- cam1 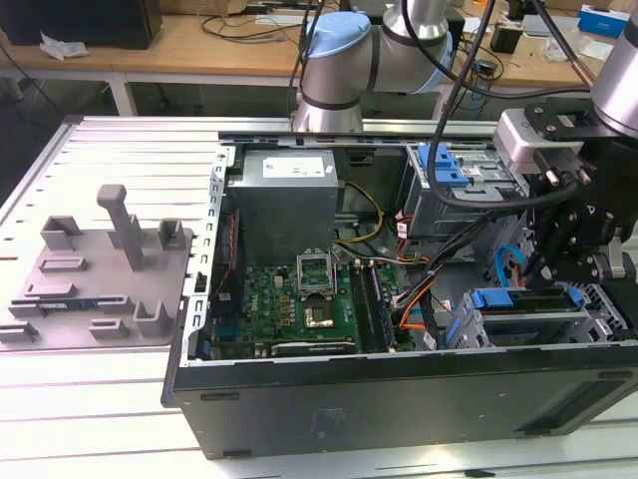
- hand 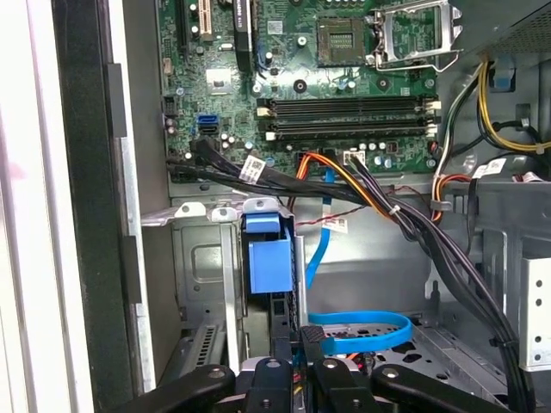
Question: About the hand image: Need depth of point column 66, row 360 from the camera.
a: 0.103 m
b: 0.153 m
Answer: b

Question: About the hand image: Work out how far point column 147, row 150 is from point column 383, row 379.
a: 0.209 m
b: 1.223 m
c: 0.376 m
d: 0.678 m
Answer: a

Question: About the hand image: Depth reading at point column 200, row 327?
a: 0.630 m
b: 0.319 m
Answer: b

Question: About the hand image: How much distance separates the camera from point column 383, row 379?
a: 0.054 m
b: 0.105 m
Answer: b

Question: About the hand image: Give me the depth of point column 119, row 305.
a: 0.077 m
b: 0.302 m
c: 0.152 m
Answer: c

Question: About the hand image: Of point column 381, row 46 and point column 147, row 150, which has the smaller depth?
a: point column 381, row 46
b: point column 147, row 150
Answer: b

